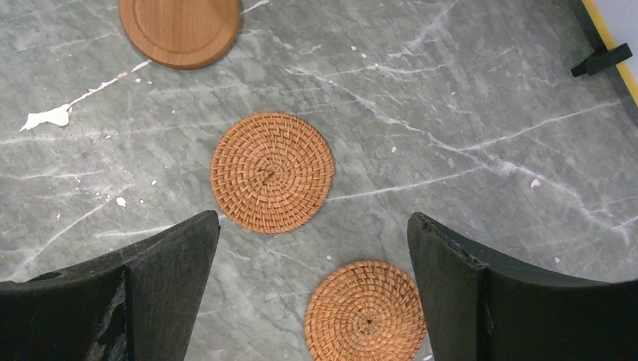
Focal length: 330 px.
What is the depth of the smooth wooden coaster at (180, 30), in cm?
24.8
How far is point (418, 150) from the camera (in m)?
0.287
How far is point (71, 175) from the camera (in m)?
0.250
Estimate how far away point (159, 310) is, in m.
0.098
